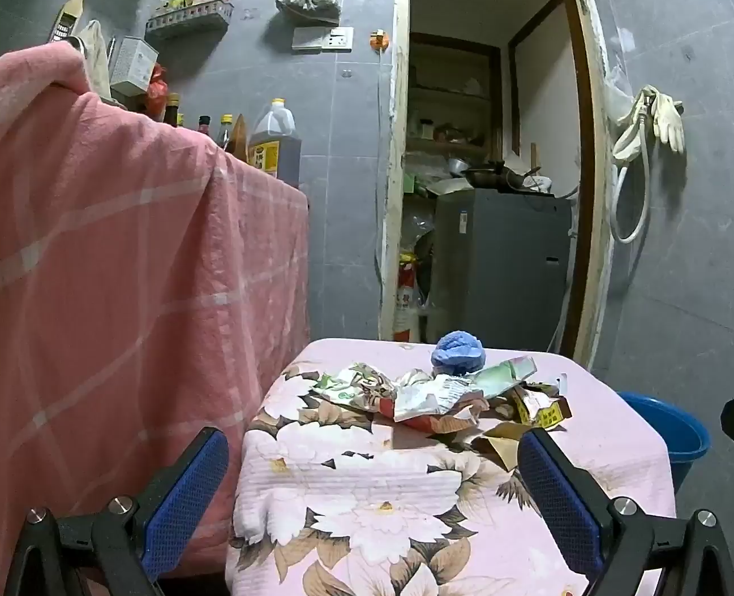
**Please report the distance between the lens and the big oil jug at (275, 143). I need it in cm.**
72 centimetres

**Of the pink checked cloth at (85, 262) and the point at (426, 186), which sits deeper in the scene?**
The point at (426, 186)

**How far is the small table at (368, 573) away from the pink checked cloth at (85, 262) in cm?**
25 centimetres

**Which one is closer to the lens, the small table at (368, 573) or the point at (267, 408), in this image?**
The small table at (368, 573)

